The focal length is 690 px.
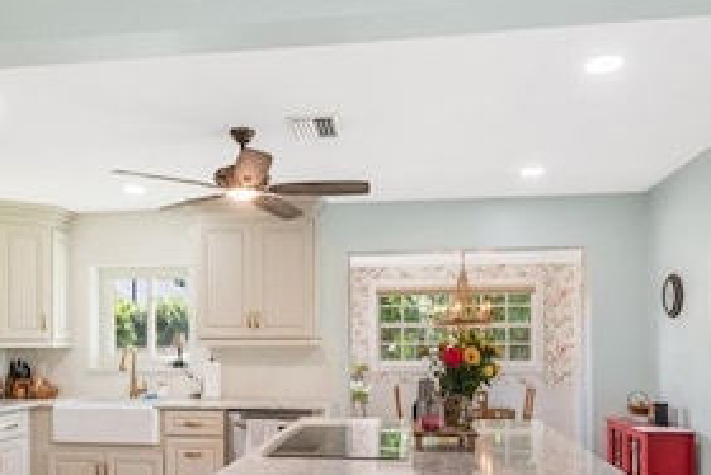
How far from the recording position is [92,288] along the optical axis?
5.55 meters

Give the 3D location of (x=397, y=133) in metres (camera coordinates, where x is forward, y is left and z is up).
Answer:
(3.60, -0.20, 0.49)

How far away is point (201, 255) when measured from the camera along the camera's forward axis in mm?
5139

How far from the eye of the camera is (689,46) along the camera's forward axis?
8.79 ft

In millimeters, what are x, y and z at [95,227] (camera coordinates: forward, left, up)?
(5603, 2117, 54)

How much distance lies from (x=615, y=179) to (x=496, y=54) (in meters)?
2.33

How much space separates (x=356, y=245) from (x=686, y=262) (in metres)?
2.19

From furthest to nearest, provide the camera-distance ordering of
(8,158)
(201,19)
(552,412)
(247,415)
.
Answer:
(552,412) → (247,415) → (8,158) → (201,19)

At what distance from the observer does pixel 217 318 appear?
507cm

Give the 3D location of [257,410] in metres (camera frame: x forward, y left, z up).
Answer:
(4.70, 0.69, -1.22)

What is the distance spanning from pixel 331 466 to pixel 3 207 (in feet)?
13.2

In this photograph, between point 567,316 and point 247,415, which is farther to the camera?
point 567,316

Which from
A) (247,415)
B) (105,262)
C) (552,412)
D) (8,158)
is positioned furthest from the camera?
(552,412)

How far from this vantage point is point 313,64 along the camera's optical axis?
8.98ft

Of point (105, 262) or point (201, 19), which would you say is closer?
point (201, 19)

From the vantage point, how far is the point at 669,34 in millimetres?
2568

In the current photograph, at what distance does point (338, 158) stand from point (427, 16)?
2139mm

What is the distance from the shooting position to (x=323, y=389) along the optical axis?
5.20 m

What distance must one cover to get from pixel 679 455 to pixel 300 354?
8.73 ft

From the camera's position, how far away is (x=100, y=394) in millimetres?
5415

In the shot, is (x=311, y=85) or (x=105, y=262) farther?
(x=105, y=262)

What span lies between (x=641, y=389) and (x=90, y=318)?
425 centimetres

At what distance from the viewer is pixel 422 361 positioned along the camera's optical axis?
24.1ft
